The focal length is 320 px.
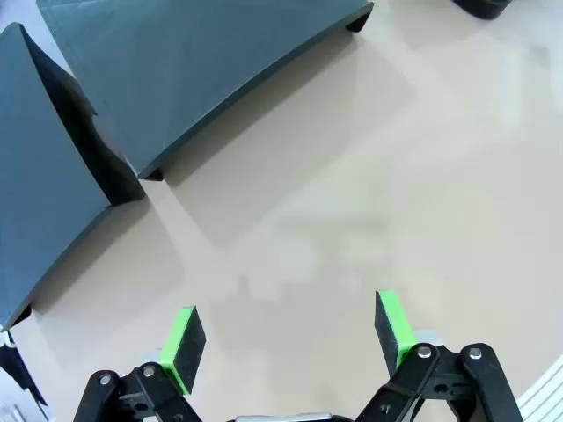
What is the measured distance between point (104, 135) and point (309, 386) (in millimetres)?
305

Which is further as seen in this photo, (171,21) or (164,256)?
(164,256)

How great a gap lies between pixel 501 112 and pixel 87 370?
0.48 metres

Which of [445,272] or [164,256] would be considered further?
[164,256]

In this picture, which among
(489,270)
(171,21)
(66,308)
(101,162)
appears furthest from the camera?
(66,308)

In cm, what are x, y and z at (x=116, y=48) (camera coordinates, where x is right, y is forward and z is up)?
(-12.9, 19.7, 12.9)

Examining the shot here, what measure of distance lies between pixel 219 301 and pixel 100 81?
20.1 centimetres

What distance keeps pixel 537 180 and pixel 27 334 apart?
1.900 feet

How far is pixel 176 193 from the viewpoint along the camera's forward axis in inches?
10.53

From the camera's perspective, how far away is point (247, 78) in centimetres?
19.8

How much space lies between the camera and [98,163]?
0.23m

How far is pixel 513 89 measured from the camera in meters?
0.23

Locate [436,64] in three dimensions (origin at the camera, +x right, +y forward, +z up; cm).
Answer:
(13.8, 24.3, 13.7)

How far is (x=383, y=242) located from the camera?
0.24 m

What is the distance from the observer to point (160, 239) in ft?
0.87

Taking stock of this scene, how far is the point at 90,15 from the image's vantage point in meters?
0.19

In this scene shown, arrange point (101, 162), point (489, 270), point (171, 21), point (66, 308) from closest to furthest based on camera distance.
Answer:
point (171, 21), point (489, 270), point (101, 162), point (66, 308)

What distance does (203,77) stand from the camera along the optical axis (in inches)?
7.82

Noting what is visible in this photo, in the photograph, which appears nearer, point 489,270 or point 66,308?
point 489,270

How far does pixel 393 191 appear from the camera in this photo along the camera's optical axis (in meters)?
0.24

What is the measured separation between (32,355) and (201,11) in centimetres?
42.4

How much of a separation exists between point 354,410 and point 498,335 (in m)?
0.14

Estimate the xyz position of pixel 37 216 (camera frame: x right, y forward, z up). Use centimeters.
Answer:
(-20.7, 21.0, 0.0)
